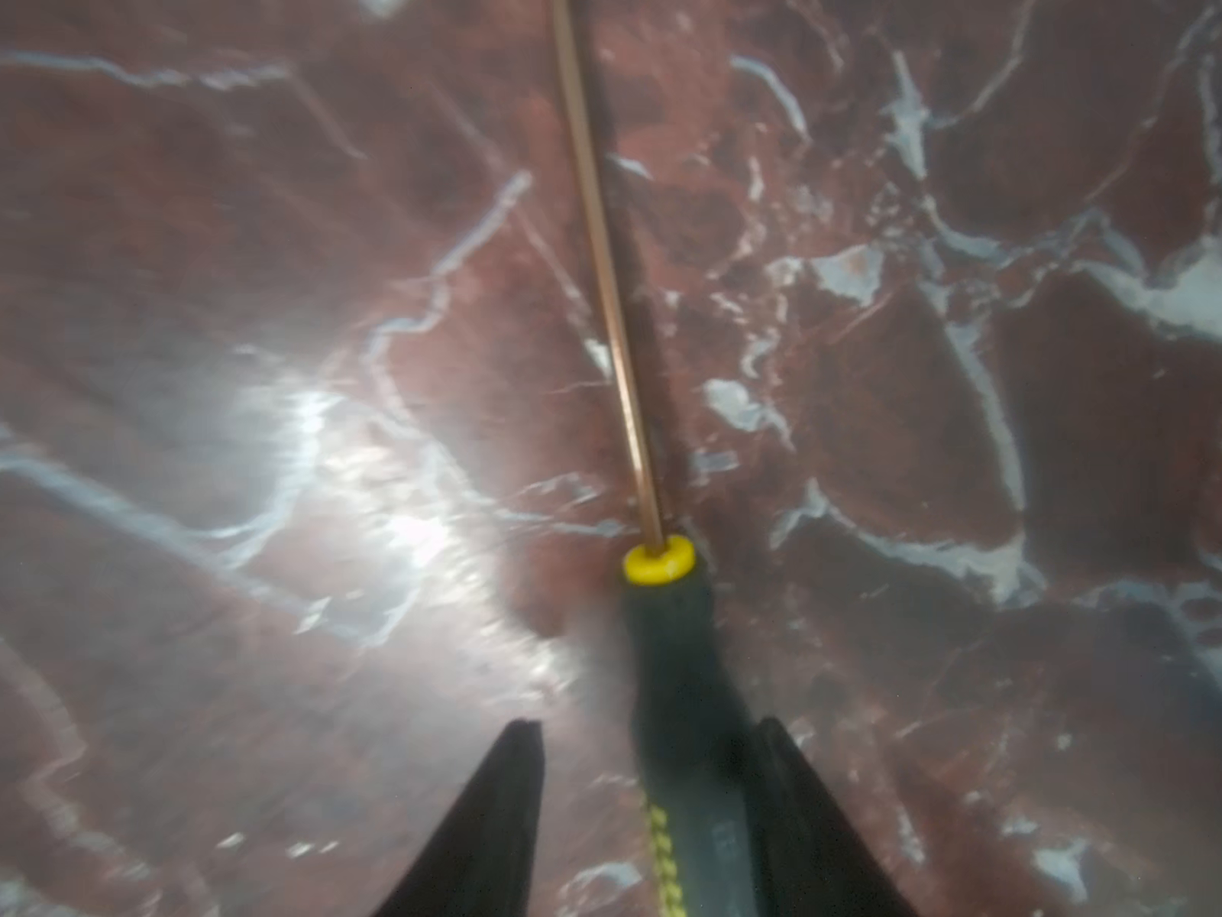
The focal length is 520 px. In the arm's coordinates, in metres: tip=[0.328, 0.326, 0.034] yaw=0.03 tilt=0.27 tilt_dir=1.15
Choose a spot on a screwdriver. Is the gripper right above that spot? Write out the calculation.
Screwdriver: pixel (678, 675)
Where the gripper would land: (631, 670)
Error right in the image ≈ 0.010 m
Error up in the image ≈ 0.000 m
Image right, in the arm's axes = (cos(yaw), sin(yaw)) = (cos(0.03), sin(0.03)) = (1.000, 0.030)
Image up, in the arm's axes = (-sin(yaw), cos(yaw)) = (-0.030, 1.000)
Move = error right × image right + error up × image up = 0.010 × (1.000, 0.030) + 0.000 × (-0.030, 1.000) = (0.010, 0.000) m
Goal = tip + move = (0.328, 0.326) + (0.010, 0.000) = (0.338, 0.326) m
Distance to move = √(0.010² + 0.000²) = 0.010 m
Lined up (within 0.02 m)? 0.010 < 0.02, so yes
